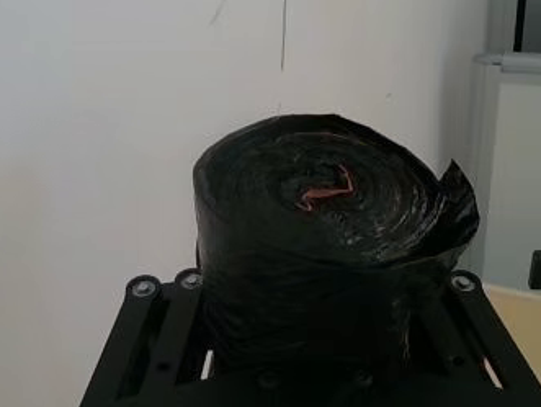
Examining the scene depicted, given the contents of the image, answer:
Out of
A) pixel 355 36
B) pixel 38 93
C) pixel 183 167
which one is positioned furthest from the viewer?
pixel 355 36

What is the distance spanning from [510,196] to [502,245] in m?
0.080

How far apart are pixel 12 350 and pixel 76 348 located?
3.8 centimetres

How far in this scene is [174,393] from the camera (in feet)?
0.399

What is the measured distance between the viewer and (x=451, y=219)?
0.130 m

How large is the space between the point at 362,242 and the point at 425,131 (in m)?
0.817

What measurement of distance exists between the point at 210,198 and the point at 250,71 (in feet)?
0.869

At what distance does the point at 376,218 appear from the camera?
0.128 meters

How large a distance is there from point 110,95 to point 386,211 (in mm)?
174

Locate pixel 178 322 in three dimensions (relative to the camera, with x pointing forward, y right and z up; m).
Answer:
(0.144, -0.020, -0.026)

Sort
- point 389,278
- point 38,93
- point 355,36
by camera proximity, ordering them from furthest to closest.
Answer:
point 355,36 → point 38,93 → point 389,278

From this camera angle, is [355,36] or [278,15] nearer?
[278,15]

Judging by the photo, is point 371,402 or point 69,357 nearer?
point 371,402

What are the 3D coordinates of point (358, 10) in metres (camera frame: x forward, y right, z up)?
(0.534, 0.075, 0.163)

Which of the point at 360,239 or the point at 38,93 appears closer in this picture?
the point at 360,239

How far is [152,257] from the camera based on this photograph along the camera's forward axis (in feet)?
1.069

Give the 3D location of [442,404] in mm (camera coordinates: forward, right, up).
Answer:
(117, 31, -36)

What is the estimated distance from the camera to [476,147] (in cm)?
98.0

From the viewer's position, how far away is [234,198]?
12.9cm

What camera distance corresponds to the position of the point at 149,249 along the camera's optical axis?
32.3 cm

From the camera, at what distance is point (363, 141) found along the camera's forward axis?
145 millimetres

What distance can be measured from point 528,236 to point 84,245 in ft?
2.769

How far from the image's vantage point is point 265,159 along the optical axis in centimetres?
13.9
